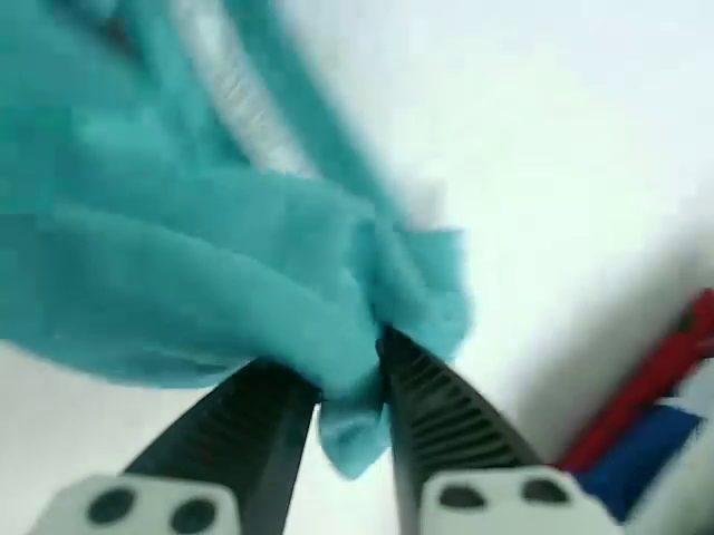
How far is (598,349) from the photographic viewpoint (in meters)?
0.172

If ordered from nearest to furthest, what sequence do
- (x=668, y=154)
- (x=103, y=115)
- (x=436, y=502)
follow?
(x=436, y=502), (x=103, y=115), (x=668, y=154)

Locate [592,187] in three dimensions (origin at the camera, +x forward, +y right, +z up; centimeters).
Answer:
(15.8, 7.1, 2.5)

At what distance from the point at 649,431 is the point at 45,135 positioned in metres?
0.190

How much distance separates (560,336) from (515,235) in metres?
0.039

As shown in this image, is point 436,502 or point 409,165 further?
point 409,165

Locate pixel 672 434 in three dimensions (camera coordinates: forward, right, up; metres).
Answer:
(0.152, 0.092, -0.050)

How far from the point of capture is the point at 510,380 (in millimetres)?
170

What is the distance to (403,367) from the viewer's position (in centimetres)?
11.5

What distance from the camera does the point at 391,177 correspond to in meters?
0.148

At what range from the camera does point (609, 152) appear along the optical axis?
0.513ft

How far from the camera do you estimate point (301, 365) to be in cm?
12.0

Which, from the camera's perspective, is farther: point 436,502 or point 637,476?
point 637,476

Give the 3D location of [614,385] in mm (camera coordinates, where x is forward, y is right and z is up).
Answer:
(175, 86, -41)

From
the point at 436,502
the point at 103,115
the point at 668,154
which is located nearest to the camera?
the point at 436,502

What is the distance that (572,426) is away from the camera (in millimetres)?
177

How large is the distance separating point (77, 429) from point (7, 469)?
2.5 cm

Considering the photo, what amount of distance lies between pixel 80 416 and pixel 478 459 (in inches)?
4.91

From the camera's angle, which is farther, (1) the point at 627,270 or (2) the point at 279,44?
(1) the point at 627,270

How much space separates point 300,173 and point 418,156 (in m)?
0.035

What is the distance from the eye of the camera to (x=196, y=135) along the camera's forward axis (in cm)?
13.5

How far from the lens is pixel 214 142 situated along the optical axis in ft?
0.448

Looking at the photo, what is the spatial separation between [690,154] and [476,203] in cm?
7.1
